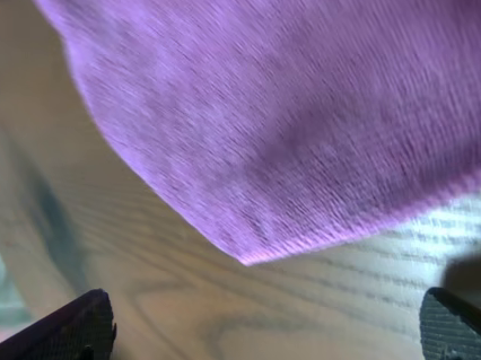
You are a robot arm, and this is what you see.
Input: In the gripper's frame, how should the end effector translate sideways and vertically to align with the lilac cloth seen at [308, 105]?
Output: right: 12mm; up: 50mm
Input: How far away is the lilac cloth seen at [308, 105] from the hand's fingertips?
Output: 57mm
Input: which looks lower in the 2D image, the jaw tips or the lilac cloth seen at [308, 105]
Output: the jaw tips
